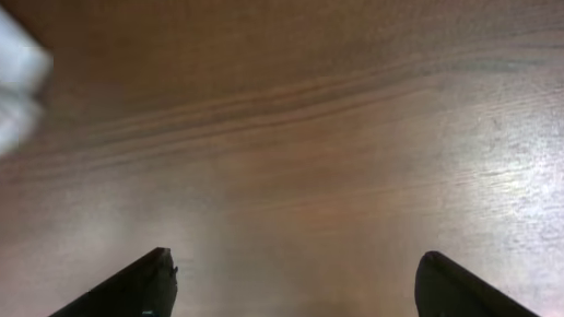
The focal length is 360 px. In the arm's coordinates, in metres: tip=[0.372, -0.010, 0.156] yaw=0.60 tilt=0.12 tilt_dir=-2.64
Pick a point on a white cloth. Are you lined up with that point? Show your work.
White cloth: at (0, 63)
Spot straight below the gripper: (324, 92)
Offset right in the picture ≈ -0.246 m
Offset up in the picture ≈ 0.012 m
Picture right, in the arm's axes = (cos(yaw), sin(yaw)) = (cos(0.60), sin(0.60)) = (0.825, 0.565)
Picture up, in the arm's axes = (-sin(yaw), cos(yaw)) = (-0.565, 0.825)
Move = offset right * picture right + offset up * picture up = -0.246 * (0.825, 0.565) + 0.012 * (-0.565, 0.825) = (-0.210, -0.129) m
New position = tip + move = (0.372, -0.010) + (-0.210, -0.129) = (0.162, -0.139) m
Length of the move = sqrt((-0.210)^2 + (-0.129)^2) = 0.246 m
Lined up (within 0.02 m)? 0.246 >= 0.02, so no
